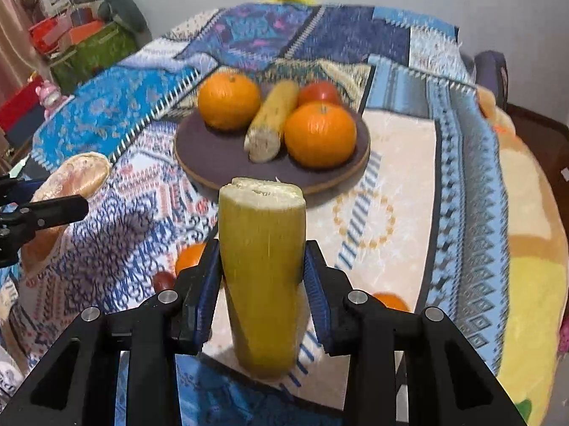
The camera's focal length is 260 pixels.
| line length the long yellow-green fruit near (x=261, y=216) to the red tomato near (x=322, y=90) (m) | 0.195 |
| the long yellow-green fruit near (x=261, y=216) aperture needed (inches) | 1.3 |
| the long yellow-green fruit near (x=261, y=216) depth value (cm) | 9.5 |
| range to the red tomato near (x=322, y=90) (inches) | 9.7 |
